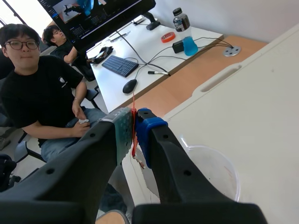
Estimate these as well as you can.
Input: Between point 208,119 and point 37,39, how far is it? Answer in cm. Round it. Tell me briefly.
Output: Measured in 3D, the distance from point 37,39 to point 208,119 is 119 centimetres.
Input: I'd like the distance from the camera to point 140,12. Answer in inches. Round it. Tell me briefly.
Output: The estimated depth of point 140,12 from the camera is 47 inches.
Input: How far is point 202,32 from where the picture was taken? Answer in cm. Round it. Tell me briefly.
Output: Relative to the camera, point 202,32 sits at a depth of 102 centimetres.
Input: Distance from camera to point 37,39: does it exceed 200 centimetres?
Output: no
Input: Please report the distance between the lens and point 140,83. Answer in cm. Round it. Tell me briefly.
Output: Looking through the camera, point 140,83 is about 94 centimetres away.
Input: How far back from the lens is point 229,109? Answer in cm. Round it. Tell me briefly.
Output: Along the camera's viewing axis, point 229,109 is 33 centimetres out.
